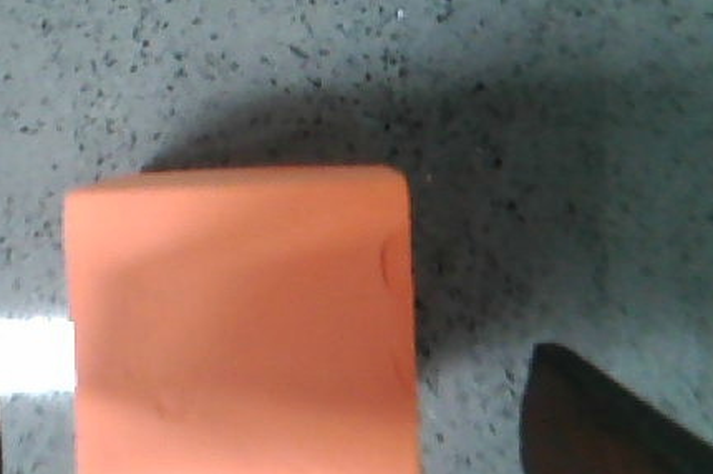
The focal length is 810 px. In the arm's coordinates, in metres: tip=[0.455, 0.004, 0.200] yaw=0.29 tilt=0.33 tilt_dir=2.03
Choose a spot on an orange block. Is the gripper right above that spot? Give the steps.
Orange block: pixel (239, 297)
Going straight down, the gripper lands at: (286, 365)
Offset right in the image ≈ -0.009 m
Offset up in the image ≈ 0.012 m
Image right, in the arm's axes = (cos(yaw), sin(yaw)) = (cos(0.29), sin(0.29)) = (0.958, 0.286)
Image up, in the arm's axes = (-sin(yaw), cos(yaw)) = (-0.286, 0.958)
Move = offset right × image right + offset up × image up = -0.009 × (0.958, 0.286) + 0.012 × (-0.286, 0.958) = (-0.012, 0.009) m
New position = tip + move = (0.455, 0.004) + (-0.012, 0.009) = (0.443, 0.013) m
Length of the move = √((-0.012)² + 0.009²) = 0.015 m
Lined up (within 0.02 m)? 0.015 < 0.02, so yes
